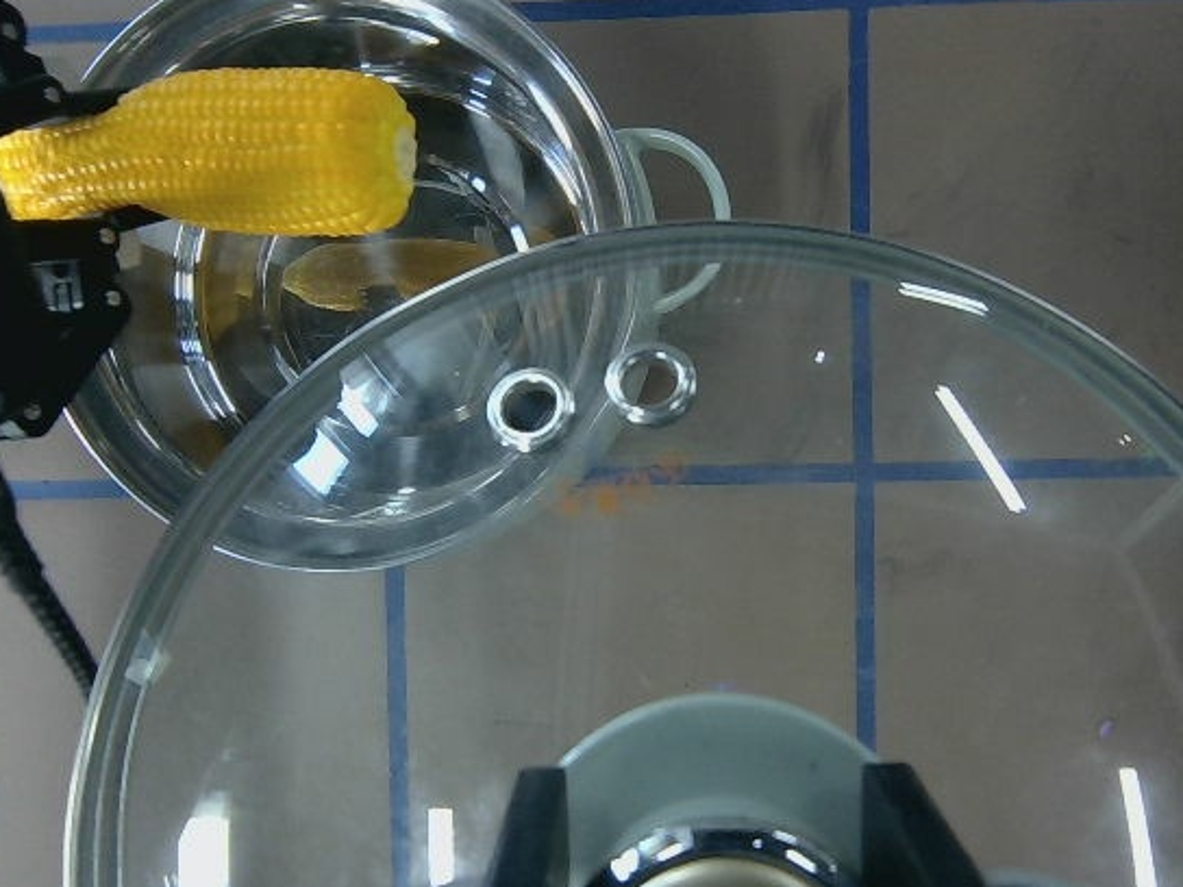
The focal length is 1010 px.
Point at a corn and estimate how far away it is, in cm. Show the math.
Pixel: (233, 151)
Endpoints: (198, 225), (204, 70)
Apparent size = √((204 - 198)² + (225 - 70)²) = 155 px
Real size ≈ 5.0 cm
Depth = focal length × real size / apparent size = 1010 × 5.0 / 155 = 32.6 cm
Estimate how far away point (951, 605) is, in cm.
49.6
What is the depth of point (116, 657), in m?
0.206
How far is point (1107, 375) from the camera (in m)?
0.205
